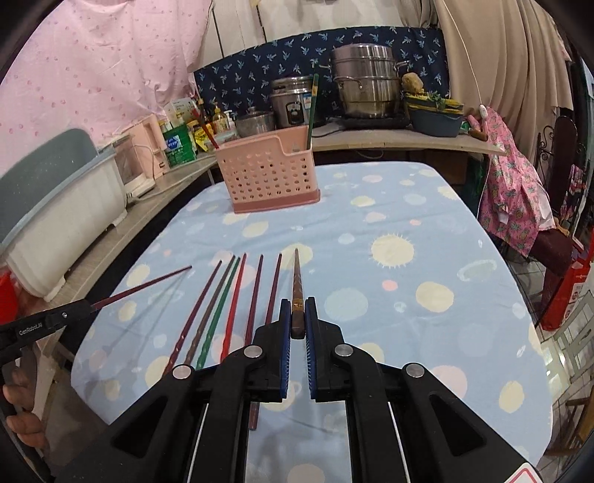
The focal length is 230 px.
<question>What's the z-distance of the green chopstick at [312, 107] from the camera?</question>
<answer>0.328 m.</answer>
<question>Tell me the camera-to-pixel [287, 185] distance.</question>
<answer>0.425 m.</answer>
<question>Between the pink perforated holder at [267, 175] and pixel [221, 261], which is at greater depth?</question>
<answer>The pink perforated holder at [267, 175].</answer>
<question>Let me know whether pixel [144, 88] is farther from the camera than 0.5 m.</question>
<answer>Yes.</answer>
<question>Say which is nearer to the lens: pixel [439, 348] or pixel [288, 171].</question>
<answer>Pixel [439, 348].</answer>
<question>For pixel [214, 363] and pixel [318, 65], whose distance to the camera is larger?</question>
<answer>Pixel [318, 65].</answer>
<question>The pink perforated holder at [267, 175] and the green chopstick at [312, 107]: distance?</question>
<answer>0.150 m.</answer>
